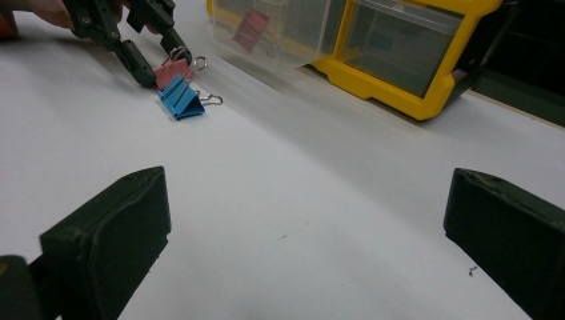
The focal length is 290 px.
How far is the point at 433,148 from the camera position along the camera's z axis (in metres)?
0.277

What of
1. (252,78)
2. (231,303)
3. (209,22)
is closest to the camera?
(231,303)

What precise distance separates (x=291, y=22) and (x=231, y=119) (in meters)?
0.111

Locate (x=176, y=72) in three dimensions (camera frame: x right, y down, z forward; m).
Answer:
(-0.107, -0.088, 0.294)

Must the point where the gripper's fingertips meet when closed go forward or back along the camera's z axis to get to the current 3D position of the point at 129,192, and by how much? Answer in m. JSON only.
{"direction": "back", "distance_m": 0.042}

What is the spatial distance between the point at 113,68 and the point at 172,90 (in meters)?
0.098

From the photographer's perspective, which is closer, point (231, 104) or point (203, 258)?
point (203, 258)

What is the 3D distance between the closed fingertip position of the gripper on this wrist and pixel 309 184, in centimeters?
10.0

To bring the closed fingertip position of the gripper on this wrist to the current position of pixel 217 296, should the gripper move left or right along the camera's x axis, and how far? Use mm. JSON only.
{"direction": "left", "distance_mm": 40}

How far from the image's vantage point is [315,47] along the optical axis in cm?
32.0

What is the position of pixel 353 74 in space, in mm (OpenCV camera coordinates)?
(81, -97, 328)

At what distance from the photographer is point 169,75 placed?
0.289 metres

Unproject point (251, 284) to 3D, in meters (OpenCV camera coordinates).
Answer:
(-0.016, 0.063, 0.146)

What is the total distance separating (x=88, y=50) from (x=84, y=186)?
23.6cm

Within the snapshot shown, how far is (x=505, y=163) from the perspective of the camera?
27.7cm

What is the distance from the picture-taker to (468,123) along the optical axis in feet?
1.100

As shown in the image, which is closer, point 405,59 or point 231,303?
point 231,303

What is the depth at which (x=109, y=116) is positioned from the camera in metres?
0.238

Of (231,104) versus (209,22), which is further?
(209,22)

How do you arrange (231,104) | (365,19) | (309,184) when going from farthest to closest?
(365,19) > (231,104) > (309,184)

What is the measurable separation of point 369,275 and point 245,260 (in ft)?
0.226

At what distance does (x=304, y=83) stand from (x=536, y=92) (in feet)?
4.383

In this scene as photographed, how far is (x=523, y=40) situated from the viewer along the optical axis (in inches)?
44.78

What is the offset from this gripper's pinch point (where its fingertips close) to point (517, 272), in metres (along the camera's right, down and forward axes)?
(0.049, 0.021, -0.042)

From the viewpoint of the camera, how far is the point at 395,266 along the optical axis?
0.167 meters

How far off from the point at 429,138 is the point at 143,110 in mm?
276

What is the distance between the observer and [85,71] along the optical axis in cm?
29.2
